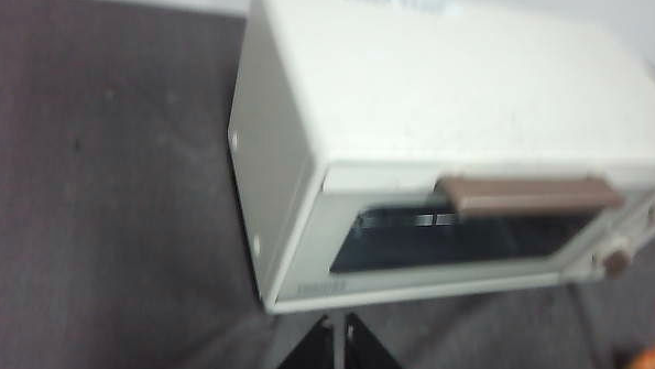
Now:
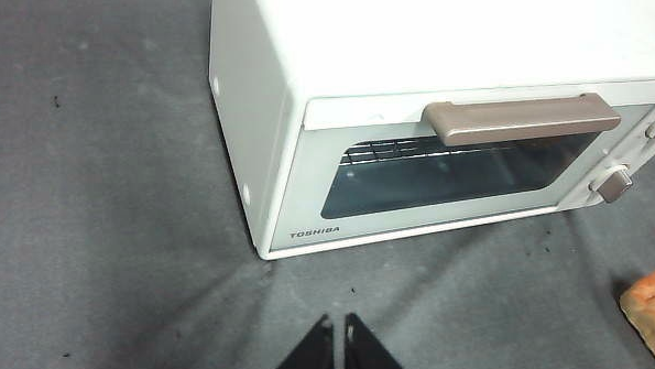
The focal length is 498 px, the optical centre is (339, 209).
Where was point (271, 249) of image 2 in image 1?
[277, 300]
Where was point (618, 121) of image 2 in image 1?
[620, 201]
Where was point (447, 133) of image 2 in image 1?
[460, 203]
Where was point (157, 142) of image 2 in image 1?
[172, 190]
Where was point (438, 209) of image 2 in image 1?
[444, 272]
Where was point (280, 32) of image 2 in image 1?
[305, 96]
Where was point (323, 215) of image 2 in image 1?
[331, 271]
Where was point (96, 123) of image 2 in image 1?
[114, 168]
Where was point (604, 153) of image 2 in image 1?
[607, 229]
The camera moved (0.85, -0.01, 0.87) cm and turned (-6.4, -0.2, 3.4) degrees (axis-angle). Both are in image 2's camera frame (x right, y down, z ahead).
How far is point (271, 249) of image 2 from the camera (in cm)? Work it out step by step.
Same point in image 1: (277, 300)
Lens distortion: small
Without the rotation = (277, 300) rotated by (6.4, 0.2, -3.4) degrees = (283, 247)
Shift in x = 283 - 271 = 12 px
Pixels from centre = 283 - 339 = -56 px
Depth = (focal length * move right - pixels from centre * move ahead) / shift = (498 * 0.85 - (-56) * 0.87) / 12 = (423.3 - (-48.72)) / 12 = 472.02 / 12 = 39.3 cm
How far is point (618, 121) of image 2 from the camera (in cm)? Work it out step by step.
Same point in image 1: (620, 201)
Lens distortion: small
Without the rotation = (620, 201) rotated by (6.4, 0.2, -3.4) degrees = (622, 128)
Shift in y = 128 - 121 = 7 px, too small to triangulate
Depth by eye: about 33.0 cm
